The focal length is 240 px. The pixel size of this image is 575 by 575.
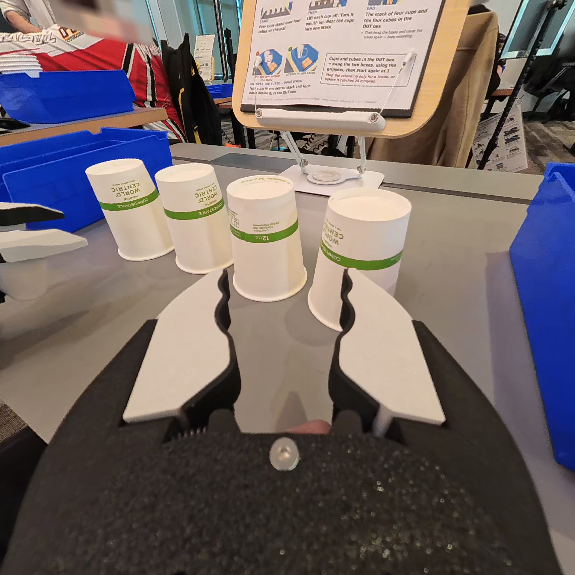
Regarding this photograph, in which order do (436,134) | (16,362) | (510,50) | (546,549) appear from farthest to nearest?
(436,134) → (510,50) → (16,362) → (546,549)

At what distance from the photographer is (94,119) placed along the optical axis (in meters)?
0.679

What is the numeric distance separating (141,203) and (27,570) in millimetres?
332

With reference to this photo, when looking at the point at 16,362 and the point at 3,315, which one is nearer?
the point at 16,362

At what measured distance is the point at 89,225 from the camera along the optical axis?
418 mm

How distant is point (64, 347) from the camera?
0.753ft

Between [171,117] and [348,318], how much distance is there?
1579 millimetres

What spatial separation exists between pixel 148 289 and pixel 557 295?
0.388 metres

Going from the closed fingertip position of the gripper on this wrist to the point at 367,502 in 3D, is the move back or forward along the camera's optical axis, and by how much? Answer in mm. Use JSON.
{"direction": "back", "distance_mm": 100}

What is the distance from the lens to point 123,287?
0.959ft

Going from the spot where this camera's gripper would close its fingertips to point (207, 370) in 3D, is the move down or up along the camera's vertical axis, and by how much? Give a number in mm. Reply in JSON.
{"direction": "down", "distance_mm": 34}

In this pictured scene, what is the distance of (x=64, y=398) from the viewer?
192mm

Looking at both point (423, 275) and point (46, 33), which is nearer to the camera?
point (423, 275)

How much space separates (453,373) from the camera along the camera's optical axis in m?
0.071

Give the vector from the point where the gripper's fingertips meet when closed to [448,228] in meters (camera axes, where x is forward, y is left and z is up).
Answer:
(0.222, -0.244, 0.081)

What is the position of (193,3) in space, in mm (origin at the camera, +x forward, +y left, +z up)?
(4791, 1876, 5641)

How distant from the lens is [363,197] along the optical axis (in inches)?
7.74

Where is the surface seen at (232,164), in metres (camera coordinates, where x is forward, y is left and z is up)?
(0.654, 0.149, 0.333)

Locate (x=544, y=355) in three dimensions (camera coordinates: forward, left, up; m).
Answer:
(0.187, -0.199, -0.053)

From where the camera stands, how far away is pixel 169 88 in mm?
1217

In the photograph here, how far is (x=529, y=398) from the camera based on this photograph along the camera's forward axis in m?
0.179

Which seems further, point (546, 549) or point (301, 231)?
point (301, 231)

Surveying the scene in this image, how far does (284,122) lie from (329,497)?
0.476 m

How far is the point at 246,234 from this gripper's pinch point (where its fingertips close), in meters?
0.097

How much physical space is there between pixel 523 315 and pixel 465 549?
286 mm

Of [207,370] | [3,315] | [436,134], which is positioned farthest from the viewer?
[436,134]
